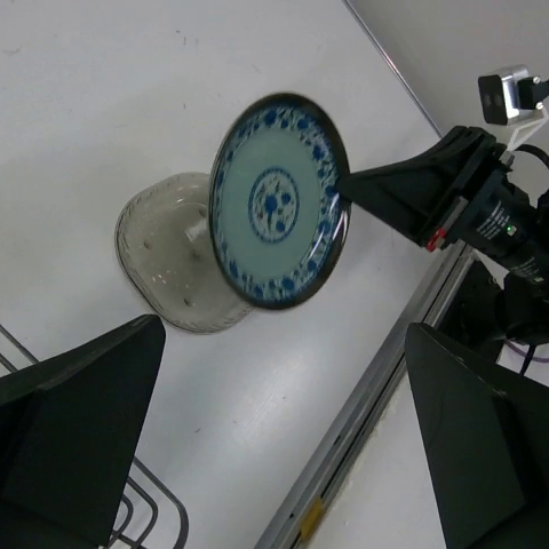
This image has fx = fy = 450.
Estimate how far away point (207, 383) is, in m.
0.402
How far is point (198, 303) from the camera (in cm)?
41.4
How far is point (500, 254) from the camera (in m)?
0.384
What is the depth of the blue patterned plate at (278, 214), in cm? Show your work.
Actual size ≈ 14.7 cm
Opposite edges: (279, 95), (279, 308)
Size in the image = 308 − 95 = 213 px
Depth = focal length × actual size ÷ size in the image = 450 × 14.7 ÷ 213 = 31.1 cm
